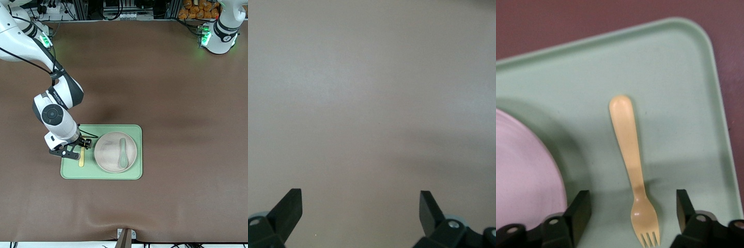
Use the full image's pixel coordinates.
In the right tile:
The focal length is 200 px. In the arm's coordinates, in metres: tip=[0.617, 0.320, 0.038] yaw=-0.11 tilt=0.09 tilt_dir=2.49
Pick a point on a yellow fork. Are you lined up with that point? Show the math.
Yellow fork: pixel (633, 167)
Going straight down, the gripper lands at: (637, 183)
Gap right in the image ≈ -0.004 m
Gap up in the image ≈ 0.016 m
Image right, in the arm's axes = (cos(yaw), sin(yaw)) = (cos(-0.11), sin(-0.11)) = (0.994, -0.110)
Image up, in the arm's axes = (-sin(yaw), cos(yaw)) = (0.110, 0.994)
Move = gap right × image right + gap up × image up = -0.004 × (0.994, -0.110) + 0.016 × (0.110, 0.994) = (-0.002, 0.016) m
New position = tip + move = (0.617, 0.320) + (-0.002, 0.016) = (0.615, 0.336) m
Length of the move = √((-0.002)² + 0.016²) = 0.016 m
Lined up (within 0.02 m)? 0.016 < 0.02, so yes
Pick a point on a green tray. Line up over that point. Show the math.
Green tray: pixel (681, 93)
Going straight down, the gripper lands at: (637, 183)
Gap right in the image ≈ 0.043 m
Gap up in the image ≈ 0.087 m
Image right, in the arm's axes = (cos(yaw), sin(yaw)) = (cos(-0.11), sin(-0.11)) = (0.994, -0.110)
Image up, in the arm's axes = (-sin(yaw), cos(yaw)) = (0.110, 0.994)
Move = gap right × image right + gap up × image up = 0.043 × (0.994, -0.110) + 0.087 × (0.110, 0.994) = (0.052, 0.082) m
New position = tip + move = (0.617, 0.320) + (0.052, 0.082) = (0.669, 0.402) m
Length of the move = √(0.052² + 0.082²) = 0.097 m
Lined up to begin with (within 0.02 m)? 0.097 ≥ 0.02, so no
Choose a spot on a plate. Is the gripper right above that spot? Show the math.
Plate: pixel (511, 176)
Going straight down, the gripper lands at: (637, 183)
Gap right in the image ≈ -0.129 m
Gap up in the image ≈ 0.006 m
Image right, in the arm's axes = (cos(yaw), sin(yaw)) = (cos(-0.11), sin(-0.11)) = (0.994, -0.110)
Image up, in the arm's axes = (-sin(yaw), cos(yaw)) = (0.110, 0.994)
Move = gap right × image right + gap up × image up = -0.129 × (0.994, -0.110) + 0.006 × (0.110, 0.994) = (-0.128, 0.020) m
New position = tip + move = (0.617, 0.320) + (-0.128, 0.020) = (0.489, 0.340) m
Length of the move = √((-0.128)² + 0.020²) = 0.130 m
Lined up (within 0.02 m)? 0.130 ≥ 0.02, so no
